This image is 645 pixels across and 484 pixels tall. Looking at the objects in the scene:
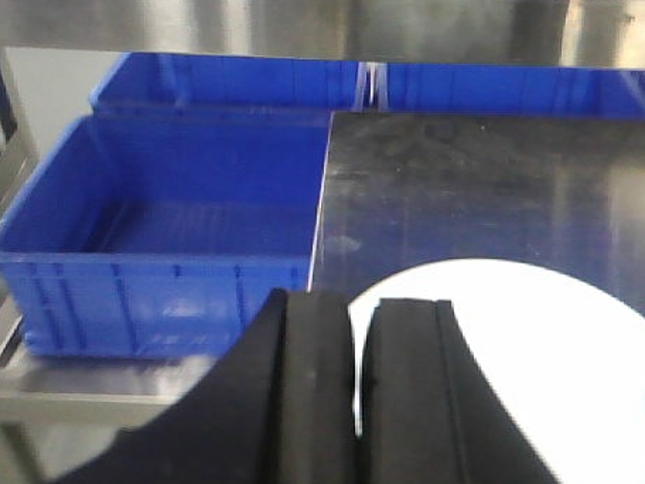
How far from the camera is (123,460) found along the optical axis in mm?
71

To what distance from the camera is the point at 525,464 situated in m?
0.078

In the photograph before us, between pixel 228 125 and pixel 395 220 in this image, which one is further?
pixel 228 125

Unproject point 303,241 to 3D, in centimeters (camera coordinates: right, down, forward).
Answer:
(-2.9, -0.1, 108.5)

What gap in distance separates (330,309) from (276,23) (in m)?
0.451

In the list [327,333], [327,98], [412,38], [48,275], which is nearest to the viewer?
[327,333]

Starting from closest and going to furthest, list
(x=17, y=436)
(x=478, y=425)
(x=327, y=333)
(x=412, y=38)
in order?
(x=478, y=425) < (x=327, y=333) < (x=412, y=38) < (x=17, y=436)

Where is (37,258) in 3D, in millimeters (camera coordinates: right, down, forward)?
(-319, 17, 804)

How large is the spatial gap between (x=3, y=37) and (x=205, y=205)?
0.618 meters

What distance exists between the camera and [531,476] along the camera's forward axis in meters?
0.076

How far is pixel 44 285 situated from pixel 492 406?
821 millimetres

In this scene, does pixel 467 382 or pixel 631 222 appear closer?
pixel 467 382

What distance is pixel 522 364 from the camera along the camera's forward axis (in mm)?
369

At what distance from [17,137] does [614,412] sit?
1428mm

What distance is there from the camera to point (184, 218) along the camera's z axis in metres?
1.136

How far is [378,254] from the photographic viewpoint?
0.438m

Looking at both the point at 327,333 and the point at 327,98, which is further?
the point at 327,98

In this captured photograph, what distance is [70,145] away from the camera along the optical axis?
102.5 cm

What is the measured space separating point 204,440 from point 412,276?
32.0cm

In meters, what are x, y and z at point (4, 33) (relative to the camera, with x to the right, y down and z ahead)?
(-0.248, -0.164, 0.550)

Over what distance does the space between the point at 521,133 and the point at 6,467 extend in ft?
2.705

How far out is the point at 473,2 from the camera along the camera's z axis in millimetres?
502

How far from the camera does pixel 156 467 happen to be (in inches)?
2.77
